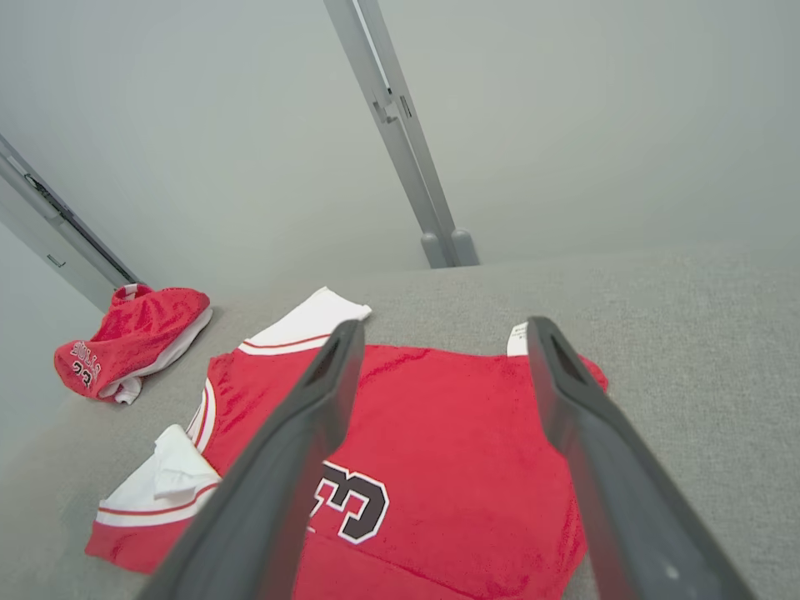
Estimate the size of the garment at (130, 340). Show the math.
True size ≈ 19.6 cm
Endpoints: (78, 392), (183, 288)
Size in the image = √((183 - 78)² + (392 - 288)²) = 148 px
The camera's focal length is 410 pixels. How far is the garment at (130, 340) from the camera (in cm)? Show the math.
Distance = focal length × true size / size in the image = 410 × 19.6 / 148 = 54.3 cm
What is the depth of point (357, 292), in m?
0.544
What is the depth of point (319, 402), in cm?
8.1
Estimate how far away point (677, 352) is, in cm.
32.3
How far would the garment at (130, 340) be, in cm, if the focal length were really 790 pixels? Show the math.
Distance = focal length × true size / size in the image = 790 × 19.6 / 148 = 104.6 cm
